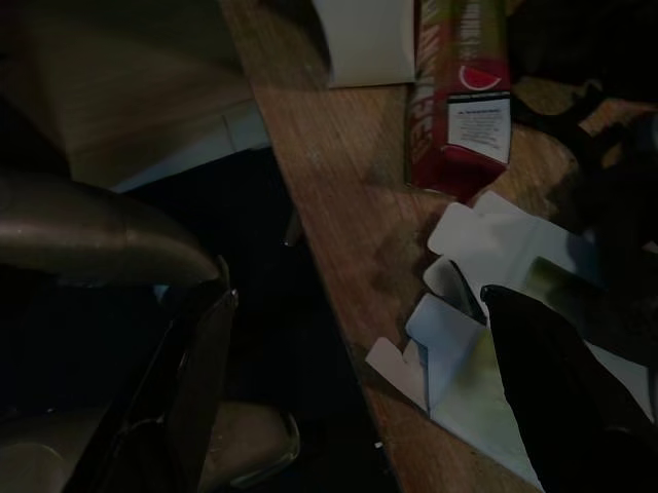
For the surface at (x=293, y=138) versus the surface at (x=465, y=99), closer to the camera is the surface at (x=465, y=99).
The surface at (x=578, y=117) lies at roughly 194 millimeters from the camera.
The range from the camera to the surface at (x=371, y=33) is 203 millimeters.
Relative to the camera, the surface at (x=262, y=21) sits at a depth of 230 millimeters.
Measured from the camera, the surface at (x=498, y=80) is 179 millimeters away.
The camera depth at the surface at (x=459, y=218) is 177 millimeters.
